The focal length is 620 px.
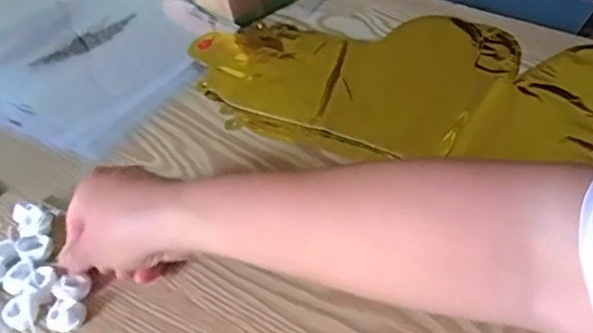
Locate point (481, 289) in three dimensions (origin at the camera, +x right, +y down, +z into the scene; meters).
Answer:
(0.086, 0.057, 0.278)

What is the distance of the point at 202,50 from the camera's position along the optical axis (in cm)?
64.1

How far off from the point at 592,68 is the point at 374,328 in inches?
12.13

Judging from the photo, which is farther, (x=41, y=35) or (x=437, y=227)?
(x=41, y=35)

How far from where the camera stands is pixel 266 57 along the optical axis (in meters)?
0.608

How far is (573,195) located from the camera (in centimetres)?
24.8

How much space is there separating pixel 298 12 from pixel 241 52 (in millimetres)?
103

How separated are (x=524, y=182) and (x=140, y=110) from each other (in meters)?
0.418

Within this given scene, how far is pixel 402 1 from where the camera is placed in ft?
2.157

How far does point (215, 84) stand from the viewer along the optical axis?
60.7cm

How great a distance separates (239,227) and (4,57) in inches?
18.36

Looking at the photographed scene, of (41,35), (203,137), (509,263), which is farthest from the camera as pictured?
(41,35)

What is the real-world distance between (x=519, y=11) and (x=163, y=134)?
16.07 inches

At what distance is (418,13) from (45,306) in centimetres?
43.0

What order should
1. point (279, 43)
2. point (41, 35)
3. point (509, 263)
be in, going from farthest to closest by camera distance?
1. point (41, 35)
2. point (279, 43)
3. point (509, 263)

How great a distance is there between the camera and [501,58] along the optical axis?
0.558m

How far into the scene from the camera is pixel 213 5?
0.679 metres

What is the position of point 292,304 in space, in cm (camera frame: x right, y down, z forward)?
(0.1, 9.0, 41.6)

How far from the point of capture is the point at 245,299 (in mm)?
428

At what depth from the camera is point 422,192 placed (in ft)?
0.940

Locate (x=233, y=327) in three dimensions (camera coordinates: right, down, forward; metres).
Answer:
(-0.036, 0.103, 0.415)

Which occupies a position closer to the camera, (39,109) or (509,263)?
(509,263)

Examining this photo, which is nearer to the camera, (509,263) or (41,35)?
(509,263)
